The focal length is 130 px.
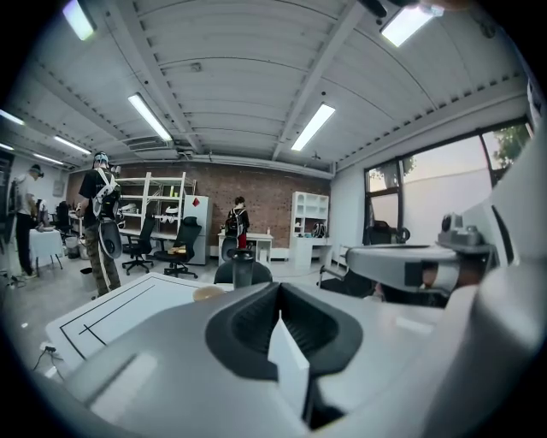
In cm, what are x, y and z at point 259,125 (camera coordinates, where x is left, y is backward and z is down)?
(33.9, -210.5, -173.8)

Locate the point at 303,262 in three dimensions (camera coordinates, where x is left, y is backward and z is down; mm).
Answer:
(-619, -2905, 1042)

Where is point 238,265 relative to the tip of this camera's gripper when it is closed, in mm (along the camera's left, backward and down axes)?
(153, -349, 127)

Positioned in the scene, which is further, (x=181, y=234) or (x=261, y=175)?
(x=261, y=175)

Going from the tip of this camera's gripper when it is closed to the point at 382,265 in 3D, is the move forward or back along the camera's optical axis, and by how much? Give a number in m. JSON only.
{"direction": "back", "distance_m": 0.018}

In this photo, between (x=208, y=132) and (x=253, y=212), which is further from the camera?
(x=253, y=212)

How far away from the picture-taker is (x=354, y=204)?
9.137ft

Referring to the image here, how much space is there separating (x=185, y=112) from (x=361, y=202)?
4.006 metres

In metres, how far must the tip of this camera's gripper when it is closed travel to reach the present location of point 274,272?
2.783

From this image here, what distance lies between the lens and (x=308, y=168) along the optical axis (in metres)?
3.135

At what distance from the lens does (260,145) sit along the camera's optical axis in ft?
9.152

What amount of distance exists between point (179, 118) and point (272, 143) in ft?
6.275

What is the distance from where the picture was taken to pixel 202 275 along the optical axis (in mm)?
2052

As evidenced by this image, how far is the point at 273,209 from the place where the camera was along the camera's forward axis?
11.076ft

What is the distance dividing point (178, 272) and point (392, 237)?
3.786 metres

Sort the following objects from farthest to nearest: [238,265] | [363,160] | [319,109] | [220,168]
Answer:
[220,168], [363,160], [319,109], [238,265]

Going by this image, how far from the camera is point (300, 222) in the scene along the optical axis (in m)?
3.325

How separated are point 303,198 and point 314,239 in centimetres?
108.2

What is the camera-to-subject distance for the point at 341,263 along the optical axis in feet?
9.601

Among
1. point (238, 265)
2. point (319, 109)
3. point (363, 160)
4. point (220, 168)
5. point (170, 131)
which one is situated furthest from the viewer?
point (220, 168)

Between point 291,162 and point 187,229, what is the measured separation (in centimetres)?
314.7

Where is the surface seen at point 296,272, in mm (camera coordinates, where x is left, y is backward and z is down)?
(-417, -2740, 1222)

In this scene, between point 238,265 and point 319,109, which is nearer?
point 238,265

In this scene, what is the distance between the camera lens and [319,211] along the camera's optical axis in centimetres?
335.3

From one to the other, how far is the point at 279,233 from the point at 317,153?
226.9 centimetres

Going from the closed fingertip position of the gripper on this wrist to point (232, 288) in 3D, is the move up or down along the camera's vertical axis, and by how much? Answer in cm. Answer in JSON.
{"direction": "down", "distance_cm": 28.3}

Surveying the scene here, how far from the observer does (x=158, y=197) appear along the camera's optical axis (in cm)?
218.2
